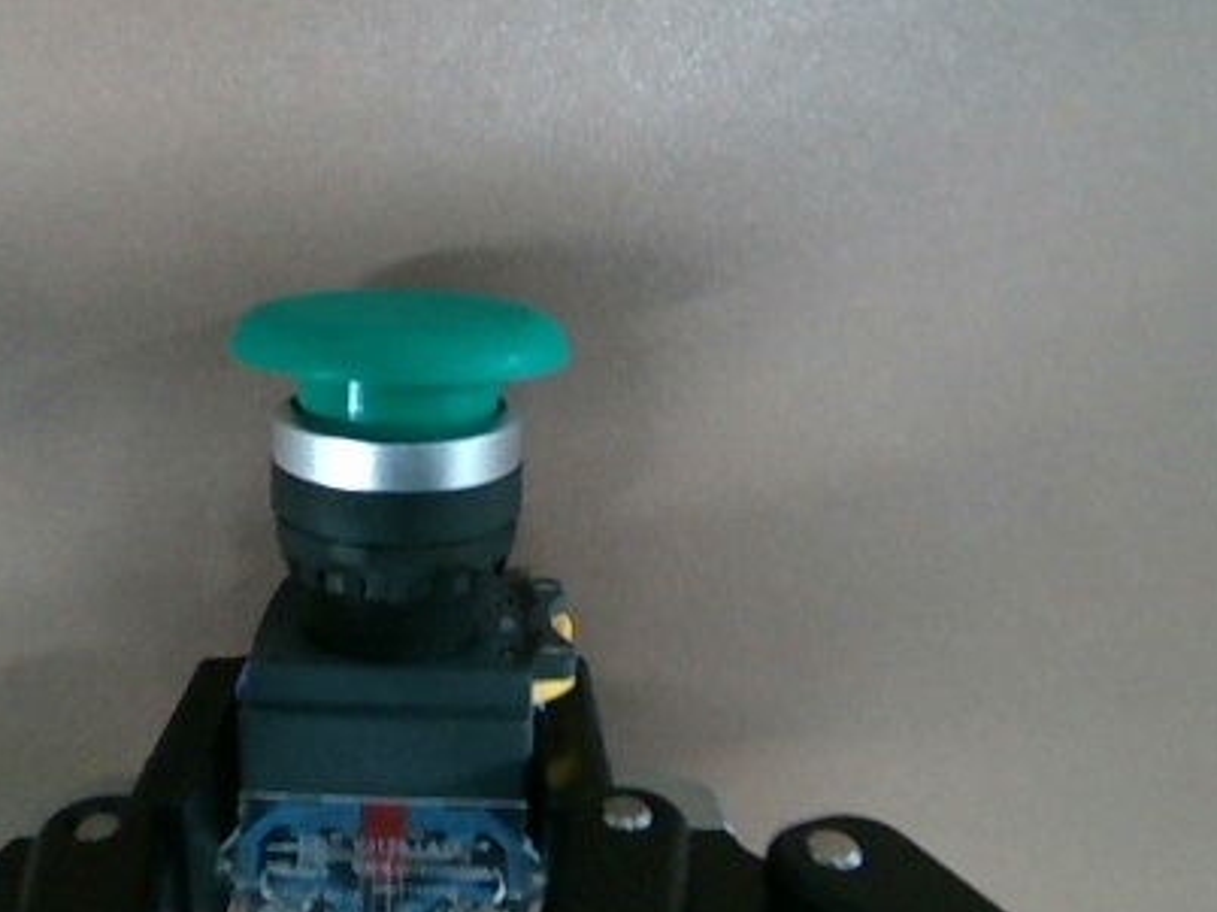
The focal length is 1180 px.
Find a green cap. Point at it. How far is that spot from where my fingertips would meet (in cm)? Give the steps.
Where the fingertips would meet: at (390, 719), depth ~ 16.4 cm
Green cap: at (389, 362), depth ~ 13.6 cm
Ahead = object depth - fingertip depth = 13.6 - 16.4 = -2.8 cm
Right of the fingertips ~ 0.2 cm
Down from the fingertips ~ -5.2 cm
Distance = sqrt(ahead**2 + right**2 + down**2) = sqrt((-2.8)**2 + 0.2**2 + (-5.2)**2) = 5.9 cm
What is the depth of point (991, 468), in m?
0.162
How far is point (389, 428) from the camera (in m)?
0.137
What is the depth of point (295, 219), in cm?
15.9
